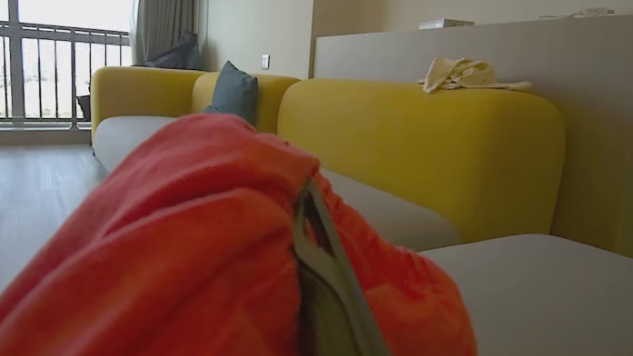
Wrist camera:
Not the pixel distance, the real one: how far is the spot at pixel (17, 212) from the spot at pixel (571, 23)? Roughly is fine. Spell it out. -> Two hundred thirteen centimetres
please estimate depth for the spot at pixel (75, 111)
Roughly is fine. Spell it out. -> Three hundred thirty-two centimetres
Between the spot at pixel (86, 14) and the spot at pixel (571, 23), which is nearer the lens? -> The spot at pixel (571, 23)
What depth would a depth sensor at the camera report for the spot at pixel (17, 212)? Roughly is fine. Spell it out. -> One hundred eighty-five centimetres
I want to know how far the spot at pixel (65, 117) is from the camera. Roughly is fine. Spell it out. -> Three hundred thirty centimetres
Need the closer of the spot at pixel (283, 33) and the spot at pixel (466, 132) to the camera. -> The spot at pixel (466, 132)
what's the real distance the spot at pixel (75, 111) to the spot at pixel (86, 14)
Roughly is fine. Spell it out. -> Seventy-six centimetres
